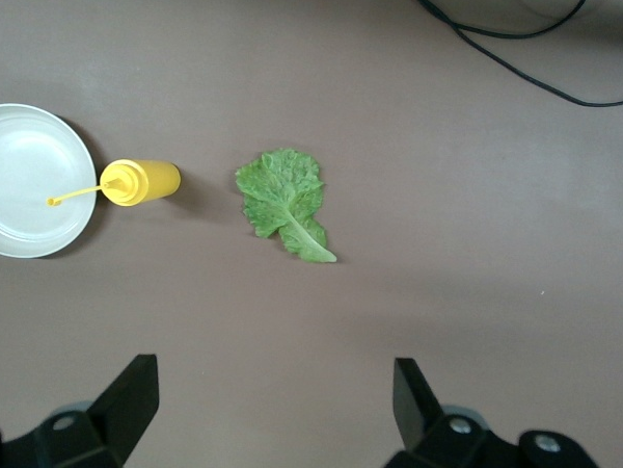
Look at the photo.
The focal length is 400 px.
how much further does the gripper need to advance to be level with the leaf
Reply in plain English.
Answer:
383 millimeters forward.
